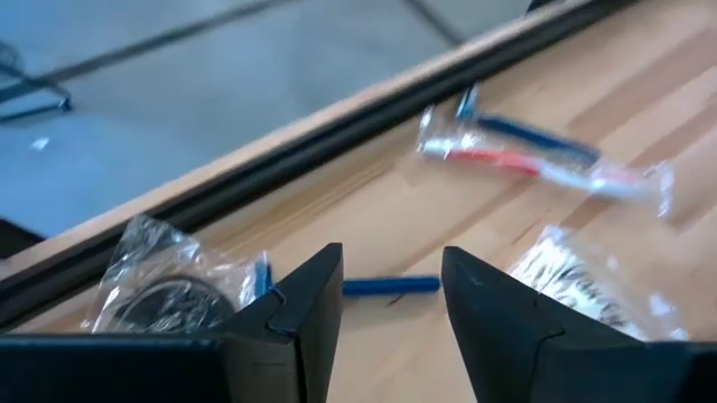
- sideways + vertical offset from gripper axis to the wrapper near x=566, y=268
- 0.116 meters to the right, 0.057 meters down
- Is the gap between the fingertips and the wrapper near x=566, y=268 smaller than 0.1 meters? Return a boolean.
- false
